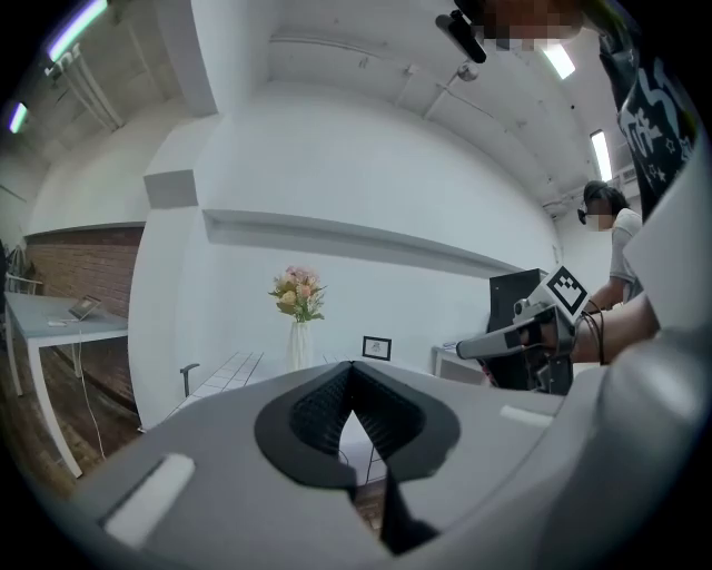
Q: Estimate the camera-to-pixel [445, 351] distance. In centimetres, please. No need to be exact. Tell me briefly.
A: The camera is 102 centimetres from pixel [445, 351].
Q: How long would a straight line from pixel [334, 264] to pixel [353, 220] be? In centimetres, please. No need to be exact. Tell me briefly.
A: Approximately 28 centimetres.
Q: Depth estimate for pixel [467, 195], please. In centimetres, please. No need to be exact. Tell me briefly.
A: I'd say 118 centimetres.
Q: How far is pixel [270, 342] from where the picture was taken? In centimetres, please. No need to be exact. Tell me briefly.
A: I'd estimate 86 centimetres.
